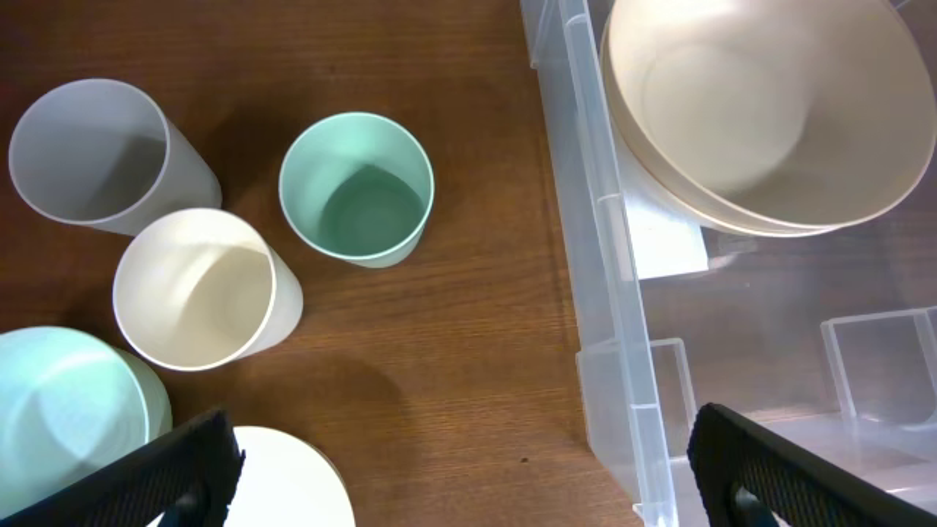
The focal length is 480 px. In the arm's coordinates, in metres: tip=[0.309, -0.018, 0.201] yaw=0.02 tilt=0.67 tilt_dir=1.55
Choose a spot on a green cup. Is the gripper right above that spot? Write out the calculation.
Green cup: at (356, 173)
Going straight down, the gripper lands at: (455, 388)
Offset right in the picture ≈ -0.065 m
Offset up in the picture ≈ 0.131 m
Picture right, in the arm's axes = (cos(yaw), sin(yaw)) = (cos(0.02), sin(0.02)) = (1.000, 0.020)
Picture up, in the arm's axes = (-sin(yaw), cos(yaw)) = (-0.020, 1.000)
Move = offset right × picture right + offset up × picture up = -0.065 × (1.000, 0.020) + 0.131 × (-0.020, 1.000) = (-0.068, 0.130) m
New position = tip + move = (0.309, -0.018) + (-0.068, 0.130) = (0.241, 0.112) m
Distance to move = √((-0.068)² + 0.130²) = 0.147 m
Lined up (within 0.02 m)? 0.147 ≥ 0.02, so no
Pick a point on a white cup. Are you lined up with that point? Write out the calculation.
White cup: at (207, 286)
Going straight down, the gripper lands at: (455, 388)
Offset right in the picture ≈ -0.154 m
Offset up in the picture ≈ 0.060 m
Picture right, in the arm's axes = (cos(yaw), sin(yaw)) = (cos(0.02), sin(0.02)) = (1.000, 0.020)
Picture up, in the arm's axes = (-sin(yaw), cos(yaw)) = (-0.020, 1.000)
Move = offset right × picture right + offset up × picture up = -0.154 × (1.000, 0.020) + 0.060 × (-0.020, 1.000) = (-0.155, 0.057) m
New position = tip + move = (0.309, -0.018) + (-0.155, 0.057) = (0.154, 0.039) m
Distance to move = √((-0.155)² + 0.057²) = 0.165 m
Lined up (within 0.02 m)? 0.165 ≥ 0.02, so no
